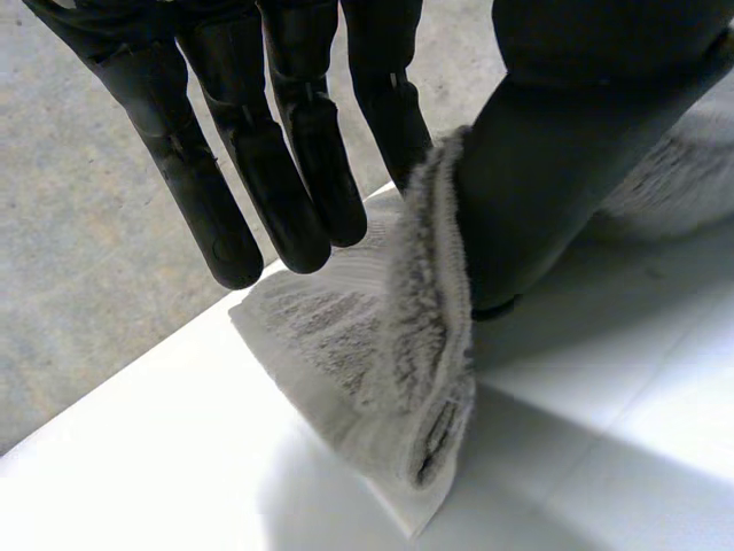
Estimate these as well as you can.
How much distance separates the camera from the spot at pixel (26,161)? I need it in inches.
19.5
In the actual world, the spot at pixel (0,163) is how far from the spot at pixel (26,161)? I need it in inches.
0.9
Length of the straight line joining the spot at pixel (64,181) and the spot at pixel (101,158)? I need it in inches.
1.9
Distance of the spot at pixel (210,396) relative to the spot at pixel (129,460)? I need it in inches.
2.9
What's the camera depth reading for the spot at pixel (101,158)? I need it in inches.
20.7
